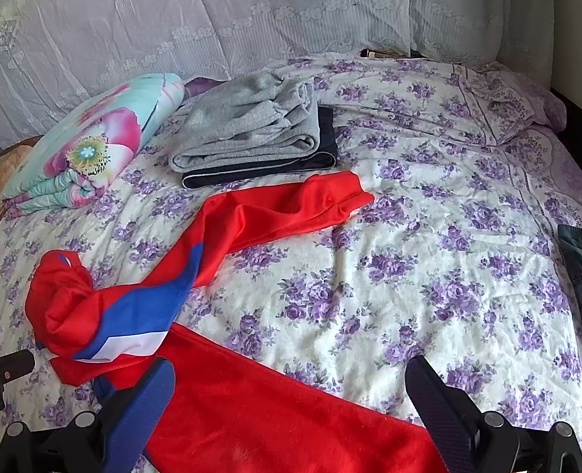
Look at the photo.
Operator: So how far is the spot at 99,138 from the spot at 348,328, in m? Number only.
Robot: 0.551
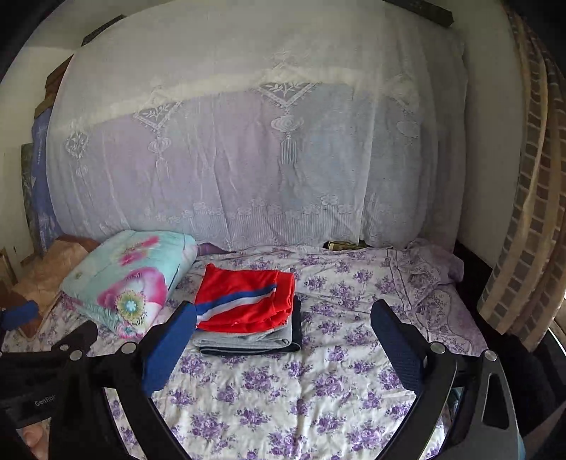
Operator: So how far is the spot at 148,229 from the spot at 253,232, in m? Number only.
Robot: 0.449
